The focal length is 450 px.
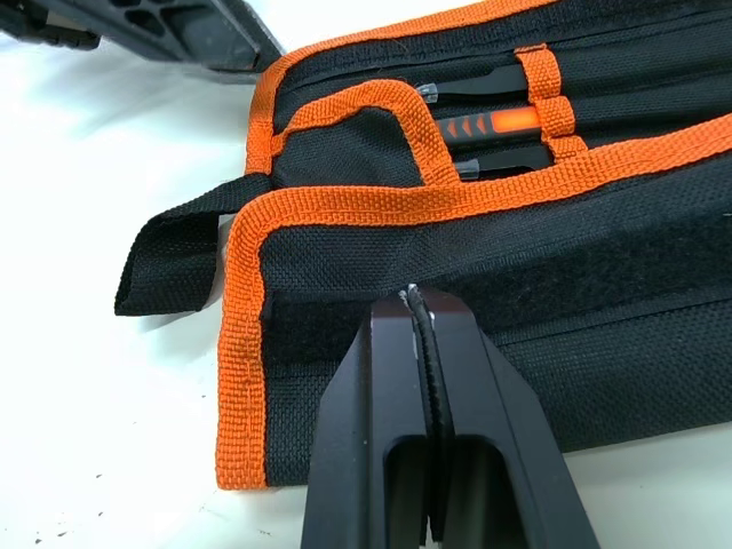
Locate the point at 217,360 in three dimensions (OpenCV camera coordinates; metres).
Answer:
(-0.033, 0.020, 0.102)

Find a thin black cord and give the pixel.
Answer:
(428,378)

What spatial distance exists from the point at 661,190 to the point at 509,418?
0.250ft

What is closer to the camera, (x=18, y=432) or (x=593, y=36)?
(x=18, y=432)

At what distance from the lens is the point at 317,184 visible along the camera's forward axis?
0.13 m

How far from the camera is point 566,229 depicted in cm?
10.3

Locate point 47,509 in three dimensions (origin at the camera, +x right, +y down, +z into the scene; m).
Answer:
(-0.069, 0.051, 0.098)

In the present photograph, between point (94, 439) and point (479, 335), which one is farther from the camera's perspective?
point (94, 439)

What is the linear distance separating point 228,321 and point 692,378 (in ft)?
0.32

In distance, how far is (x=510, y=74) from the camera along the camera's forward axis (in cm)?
14.3

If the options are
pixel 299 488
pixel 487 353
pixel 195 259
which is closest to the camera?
pixel 487 353

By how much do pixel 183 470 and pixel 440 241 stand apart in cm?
8.0

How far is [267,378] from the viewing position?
0.10 meters

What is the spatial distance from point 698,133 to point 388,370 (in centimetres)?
10.9

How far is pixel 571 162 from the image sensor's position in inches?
4.70

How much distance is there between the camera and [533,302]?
0.10m

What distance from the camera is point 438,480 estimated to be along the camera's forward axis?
0.205 feet

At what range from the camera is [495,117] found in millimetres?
137
